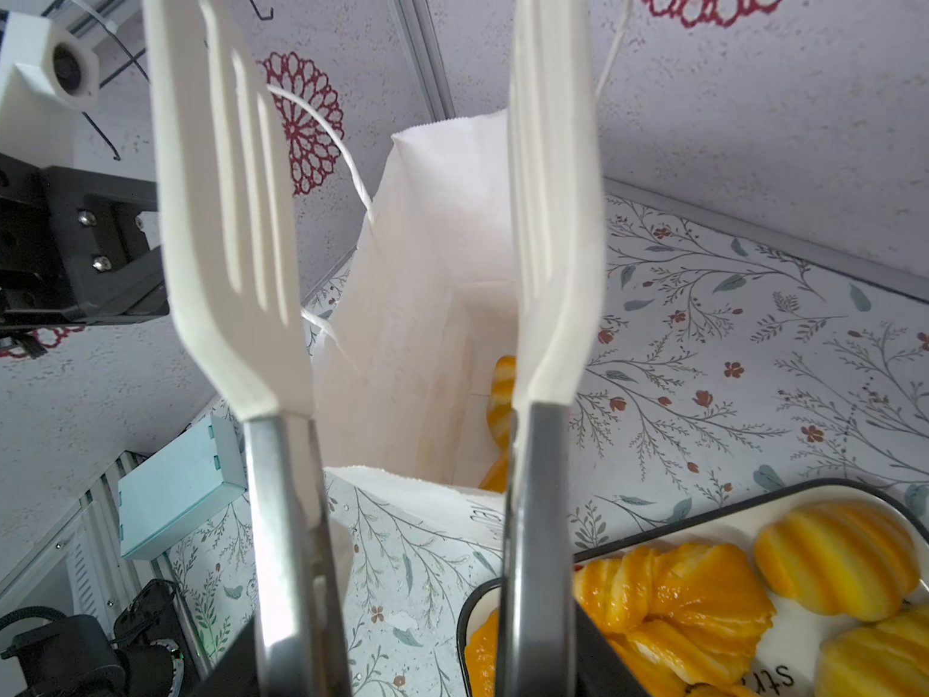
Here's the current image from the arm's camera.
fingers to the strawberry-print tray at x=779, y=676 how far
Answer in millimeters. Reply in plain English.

The distance separating the strawberry-print tray at x=779, y=676 from the fingertips is 363 mm.

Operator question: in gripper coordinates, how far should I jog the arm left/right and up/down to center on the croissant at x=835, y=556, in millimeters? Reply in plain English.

Aligning the claw with the croissant at x=835, y=556 in the gripper frame takes 285 mm right and 154 mm down.

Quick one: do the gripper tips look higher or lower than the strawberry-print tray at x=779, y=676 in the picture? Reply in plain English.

In the picture, the gripper tips appear higher than the strawberry-print tray at x=779, y=676.

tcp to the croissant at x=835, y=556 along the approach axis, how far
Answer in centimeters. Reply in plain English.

The axial distance from the jaws to the croissant at x=835, y=556 is 12.1 cm.

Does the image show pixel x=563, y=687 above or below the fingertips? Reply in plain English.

In the image, pixel x=563, y=687 is below the fingertips.

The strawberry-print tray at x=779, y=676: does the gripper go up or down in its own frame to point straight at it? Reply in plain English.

To aim directly at the strawberry-print tray at x=779, y=676, the end effector must shift, in its own frame, down.

